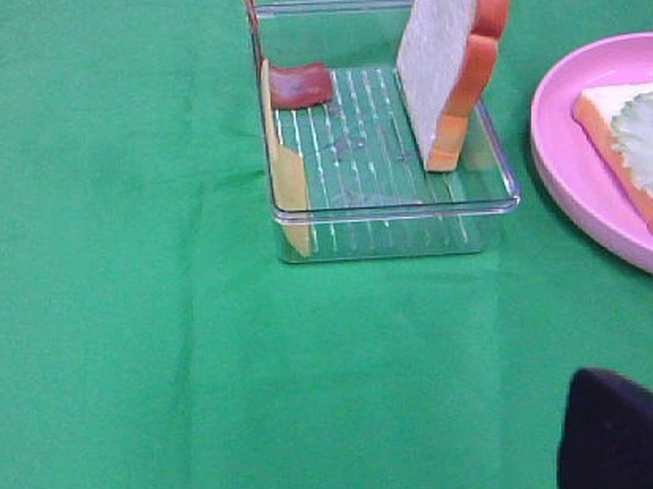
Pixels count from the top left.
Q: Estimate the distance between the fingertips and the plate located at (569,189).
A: 37.5cm.
